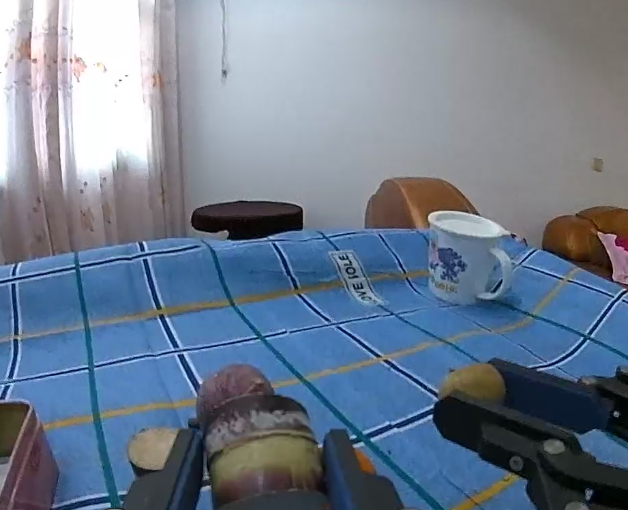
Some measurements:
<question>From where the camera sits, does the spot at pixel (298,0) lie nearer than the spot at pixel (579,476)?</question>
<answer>no</answer>
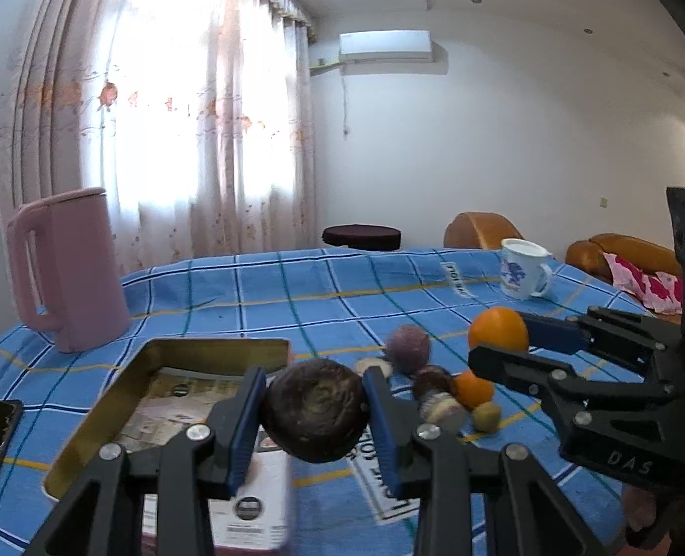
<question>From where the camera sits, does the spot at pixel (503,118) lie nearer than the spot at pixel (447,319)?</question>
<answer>no</answer>
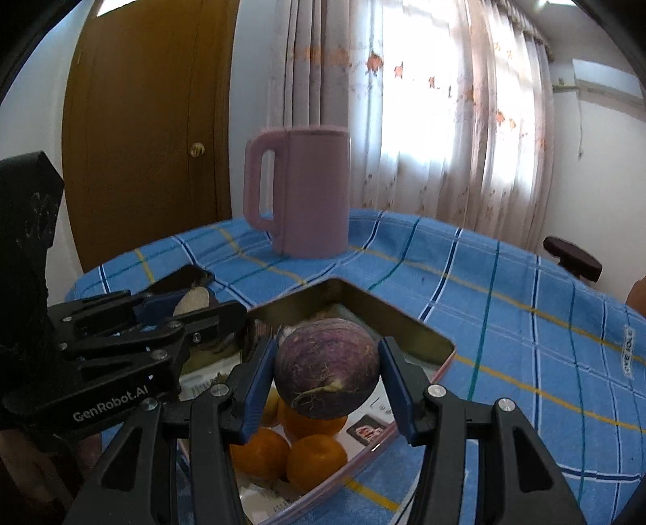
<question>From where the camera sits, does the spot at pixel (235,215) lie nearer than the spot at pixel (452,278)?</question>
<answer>no</answer>
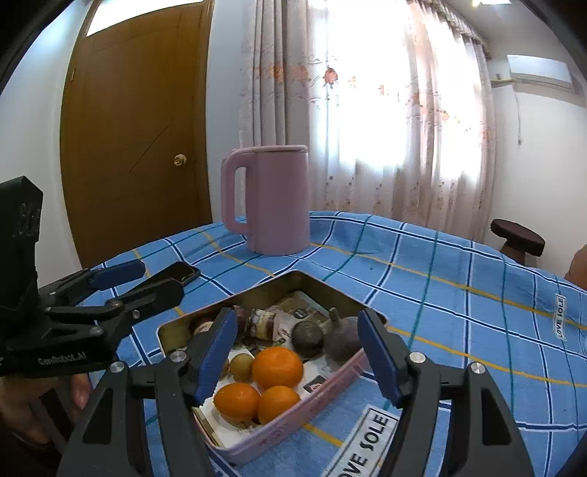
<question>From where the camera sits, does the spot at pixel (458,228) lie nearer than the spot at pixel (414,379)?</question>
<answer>no</answer>
